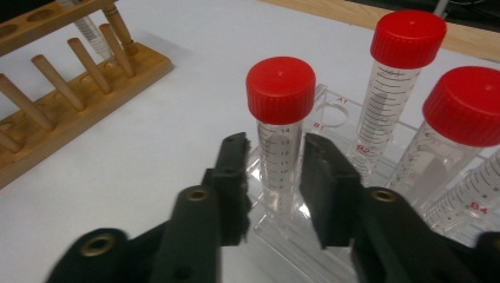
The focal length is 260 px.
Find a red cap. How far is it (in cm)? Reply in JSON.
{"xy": [280, 78], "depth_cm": 7.3}
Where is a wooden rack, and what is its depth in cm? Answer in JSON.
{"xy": [48, 120], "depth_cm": 22.9}
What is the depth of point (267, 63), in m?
0.076
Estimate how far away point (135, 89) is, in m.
0.270
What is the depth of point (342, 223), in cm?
7.5
